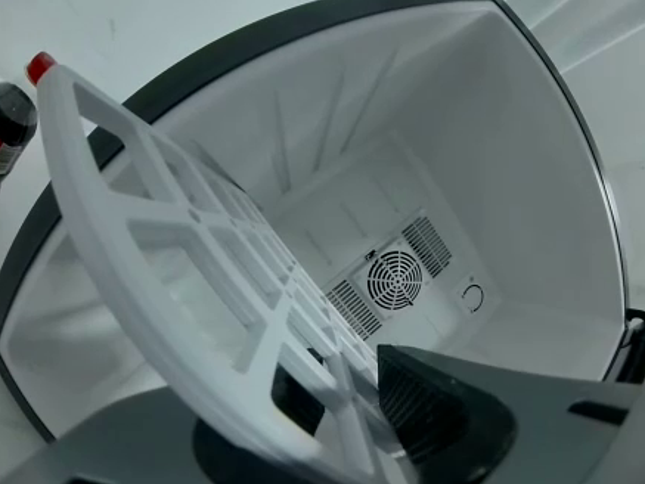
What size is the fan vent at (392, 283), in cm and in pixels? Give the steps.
Real span: about 8.4 cm
Opposite edges: (384, 308), (404, 251)
Span in pixels = sqrt((404 - 384)^2 + (308 - 251)^2) = 60 px
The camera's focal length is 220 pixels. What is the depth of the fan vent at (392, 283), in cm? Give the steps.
Depth = focal length * real span / span in pixels = 220 * 8.4 / 60 = 30.8 cm
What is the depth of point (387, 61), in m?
0.118
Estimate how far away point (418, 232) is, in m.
0.310
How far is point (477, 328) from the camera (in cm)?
32.3
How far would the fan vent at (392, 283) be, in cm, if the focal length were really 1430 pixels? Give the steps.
Depth = focal length * real span / span in pixels = 1430 * 8.4 / 60 = 200.2 cm
